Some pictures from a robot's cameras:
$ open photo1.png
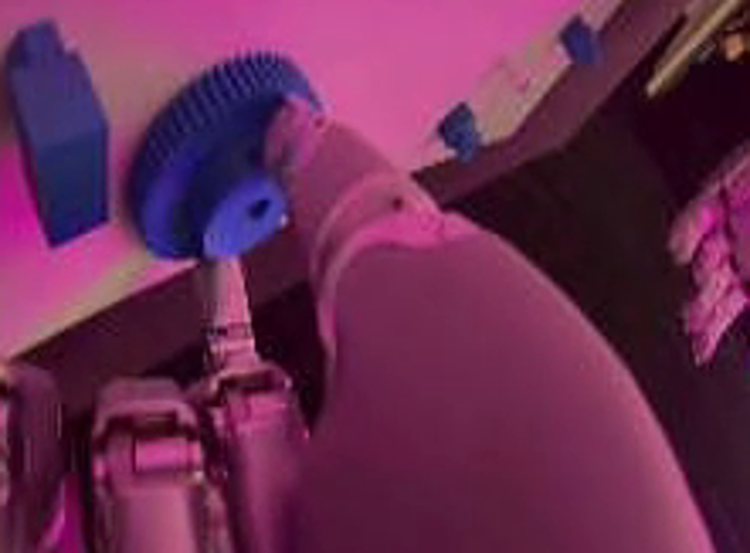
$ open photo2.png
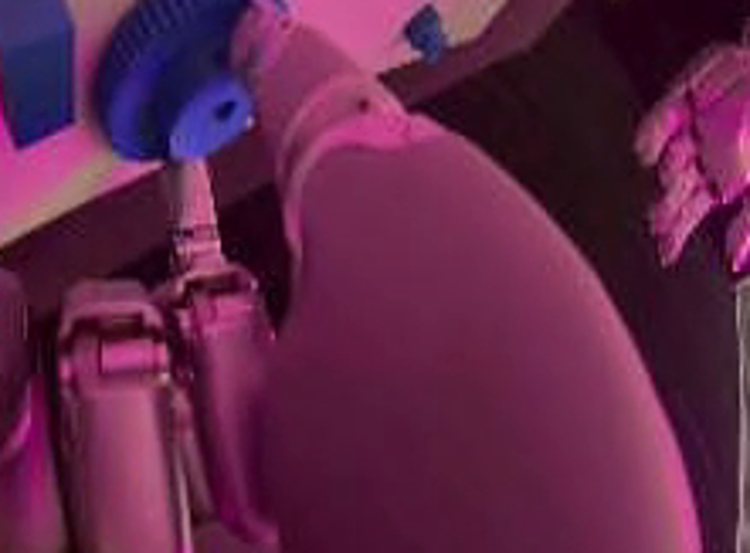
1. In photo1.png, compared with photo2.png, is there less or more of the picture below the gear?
Less.
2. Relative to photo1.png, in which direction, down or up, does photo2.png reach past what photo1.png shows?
Down.
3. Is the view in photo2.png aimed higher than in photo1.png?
No.
